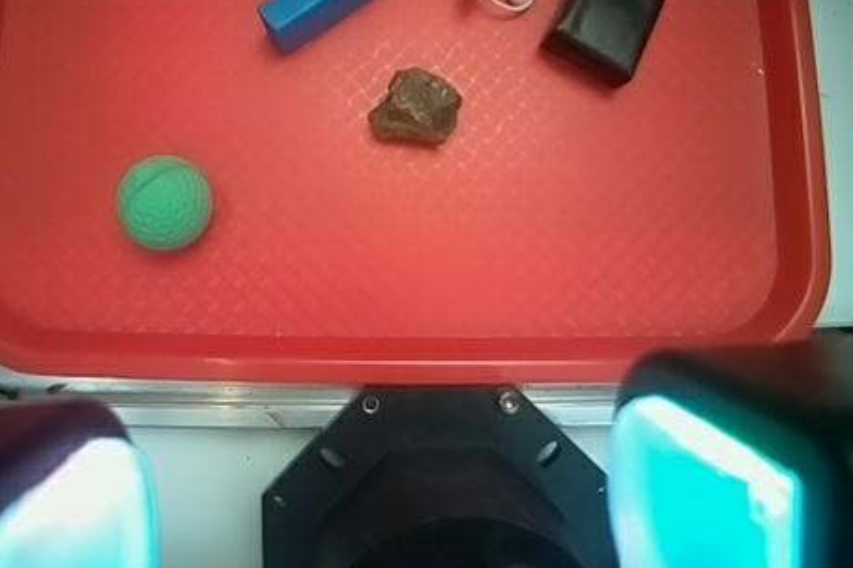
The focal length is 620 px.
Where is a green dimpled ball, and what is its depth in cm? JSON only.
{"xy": [165, 202], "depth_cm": 25.0}
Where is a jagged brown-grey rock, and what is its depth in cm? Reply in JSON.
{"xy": [414, 105], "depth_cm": 26.1}
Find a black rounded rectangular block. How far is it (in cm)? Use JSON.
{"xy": [607, 17], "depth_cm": 27.2}
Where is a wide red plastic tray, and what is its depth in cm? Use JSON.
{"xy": [380, 290], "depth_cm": 28.0}
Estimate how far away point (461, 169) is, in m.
0.284
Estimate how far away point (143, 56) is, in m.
0.290
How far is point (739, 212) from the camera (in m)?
0.283
